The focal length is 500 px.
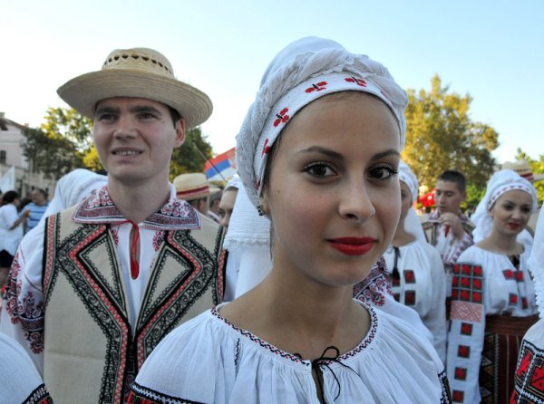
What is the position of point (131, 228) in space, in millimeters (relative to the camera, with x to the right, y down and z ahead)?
(-645, 122, 2297)

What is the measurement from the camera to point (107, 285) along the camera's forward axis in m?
2.14

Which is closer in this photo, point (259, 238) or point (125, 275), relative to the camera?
point (259, 238)

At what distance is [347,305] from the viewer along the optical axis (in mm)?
1449

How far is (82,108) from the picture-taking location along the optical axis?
8.40 ft

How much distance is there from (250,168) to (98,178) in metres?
2.70

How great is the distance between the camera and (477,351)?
384 centimetres

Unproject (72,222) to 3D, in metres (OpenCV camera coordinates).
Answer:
(-0.91, 0.09, 2.29)

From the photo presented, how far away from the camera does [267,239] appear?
1.68 metres

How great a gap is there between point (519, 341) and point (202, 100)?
306 centimetres

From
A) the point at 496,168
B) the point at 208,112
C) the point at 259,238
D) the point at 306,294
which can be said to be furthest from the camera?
the point at 496,168

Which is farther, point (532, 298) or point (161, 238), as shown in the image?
point (532, 298)

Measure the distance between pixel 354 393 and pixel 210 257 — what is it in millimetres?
1149

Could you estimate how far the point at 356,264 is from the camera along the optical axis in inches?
46.9

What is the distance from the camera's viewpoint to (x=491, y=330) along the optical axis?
397 cm

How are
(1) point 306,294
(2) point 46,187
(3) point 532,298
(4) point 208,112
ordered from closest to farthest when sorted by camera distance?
1. (1) point 306,294
2. (4) point 208,112
3. (3) point 532,298
4. (2) point 46,187

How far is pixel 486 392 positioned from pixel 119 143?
3347mm

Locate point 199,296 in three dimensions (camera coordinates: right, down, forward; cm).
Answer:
(-31, 41, 218)

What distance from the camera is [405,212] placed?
367cm

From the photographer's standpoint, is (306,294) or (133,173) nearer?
(306,294)

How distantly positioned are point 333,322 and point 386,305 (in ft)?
2.10

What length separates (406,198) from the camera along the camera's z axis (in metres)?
3.68

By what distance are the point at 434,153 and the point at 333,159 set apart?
1049 inches
